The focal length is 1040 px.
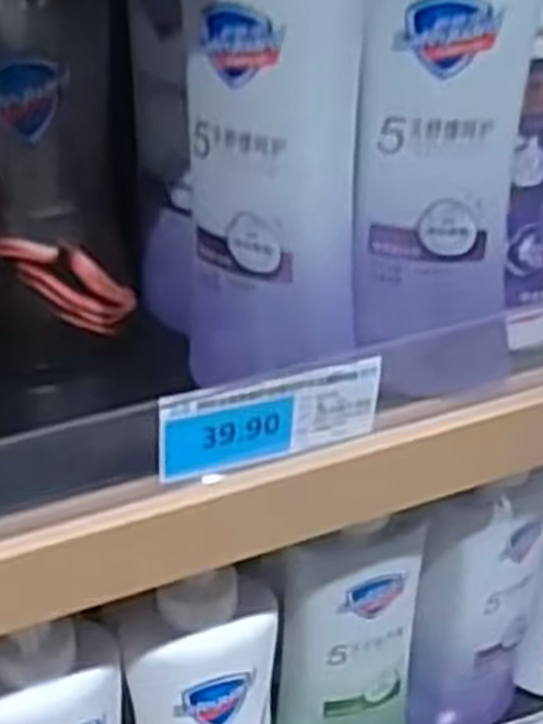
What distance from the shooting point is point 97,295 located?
1.577 ft

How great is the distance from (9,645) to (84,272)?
18.5cm

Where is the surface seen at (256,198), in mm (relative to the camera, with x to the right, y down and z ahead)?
(-6, -62, 406)

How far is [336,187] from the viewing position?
41.2 cm

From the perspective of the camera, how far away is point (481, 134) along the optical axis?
412 millimetres

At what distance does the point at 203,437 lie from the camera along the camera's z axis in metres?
0.409

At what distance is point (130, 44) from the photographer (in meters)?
0.469

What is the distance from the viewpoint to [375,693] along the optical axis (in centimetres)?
60.2

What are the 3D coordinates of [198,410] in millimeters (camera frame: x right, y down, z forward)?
(-28, 19, 401)

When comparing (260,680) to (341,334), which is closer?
(341,334)

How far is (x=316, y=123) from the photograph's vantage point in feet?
1.280

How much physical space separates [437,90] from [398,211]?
0.050 m

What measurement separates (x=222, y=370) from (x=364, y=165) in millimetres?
109

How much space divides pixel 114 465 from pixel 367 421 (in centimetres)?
12.4

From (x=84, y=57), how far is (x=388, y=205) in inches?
5.65

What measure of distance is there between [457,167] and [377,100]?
0.040 metres

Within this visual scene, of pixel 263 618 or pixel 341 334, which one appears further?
pixel 263 618

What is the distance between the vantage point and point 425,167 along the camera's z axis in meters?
0.419

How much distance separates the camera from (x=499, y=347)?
478 millimetres

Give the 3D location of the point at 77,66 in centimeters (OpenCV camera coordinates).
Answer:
(-8.2, -12.4, 45.1)
